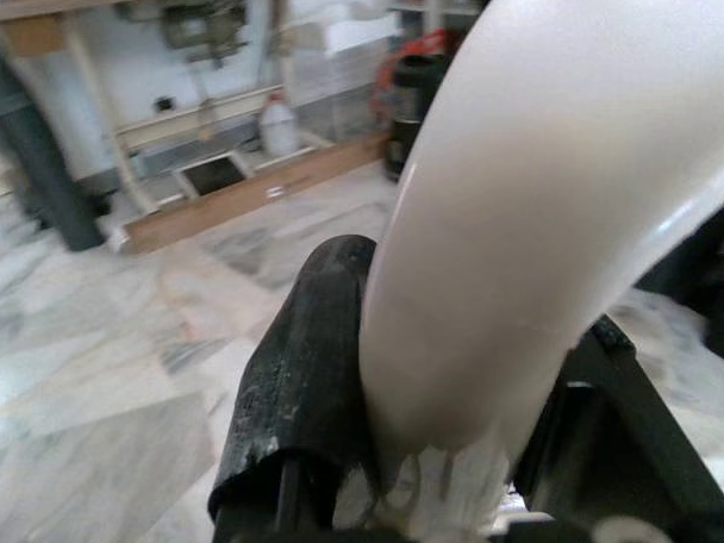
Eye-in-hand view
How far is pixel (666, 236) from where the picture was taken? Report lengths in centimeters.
8.1 centimeters
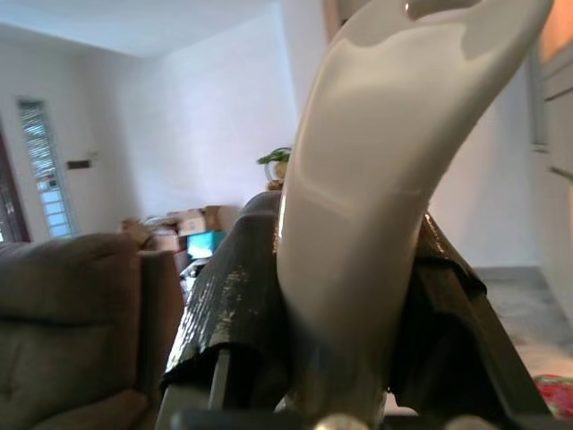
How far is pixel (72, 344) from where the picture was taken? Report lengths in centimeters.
95.2 centimeters
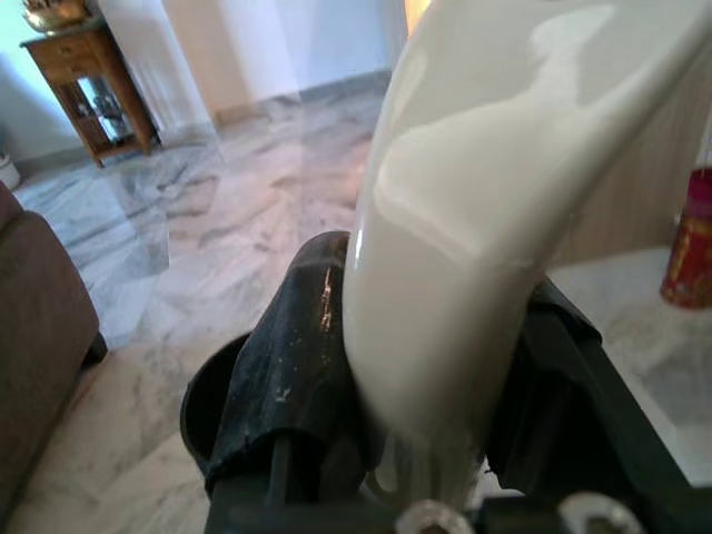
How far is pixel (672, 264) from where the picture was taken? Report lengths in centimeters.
101.6 centimeters
